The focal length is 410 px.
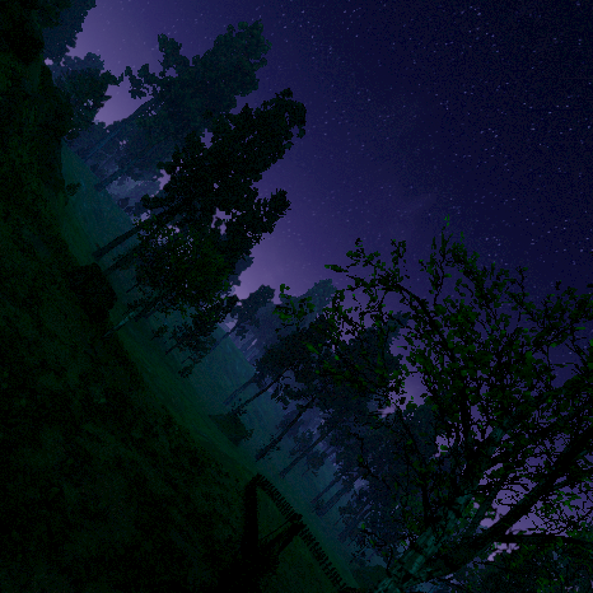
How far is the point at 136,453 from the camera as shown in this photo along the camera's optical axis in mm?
18033

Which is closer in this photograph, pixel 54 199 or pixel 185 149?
pixel 54 199

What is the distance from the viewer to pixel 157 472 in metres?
18.5

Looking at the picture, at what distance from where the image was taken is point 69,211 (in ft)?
200

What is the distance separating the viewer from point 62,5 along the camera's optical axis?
6960 centimetres

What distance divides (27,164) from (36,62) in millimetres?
6674

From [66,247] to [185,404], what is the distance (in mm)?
24224

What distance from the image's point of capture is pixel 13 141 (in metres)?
26.1

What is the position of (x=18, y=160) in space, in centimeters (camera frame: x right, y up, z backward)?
(-1893, 906, -2655)

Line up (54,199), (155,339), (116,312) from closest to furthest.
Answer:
(54,199) → (116,312) → (155,339)

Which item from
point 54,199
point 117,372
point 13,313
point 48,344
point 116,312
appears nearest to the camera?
point 13,313

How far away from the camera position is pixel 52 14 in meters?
68.5

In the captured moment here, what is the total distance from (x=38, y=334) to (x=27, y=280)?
3776 mm

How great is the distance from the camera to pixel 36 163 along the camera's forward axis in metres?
31.2

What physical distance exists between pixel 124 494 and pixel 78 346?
34.1 feet

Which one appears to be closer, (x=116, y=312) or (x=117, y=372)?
(x=117, y=372)

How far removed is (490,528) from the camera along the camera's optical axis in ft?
35.3

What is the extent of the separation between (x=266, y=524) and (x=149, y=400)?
16894 mm

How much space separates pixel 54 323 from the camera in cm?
2002

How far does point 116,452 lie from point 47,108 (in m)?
29.9

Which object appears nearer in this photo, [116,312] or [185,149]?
[116,312]

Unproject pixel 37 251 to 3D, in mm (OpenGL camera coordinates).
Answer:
(-14767, 2495, -21965)

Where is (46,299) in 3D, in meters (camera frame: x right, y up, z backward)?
(-13.42, -0.22, -20.53)
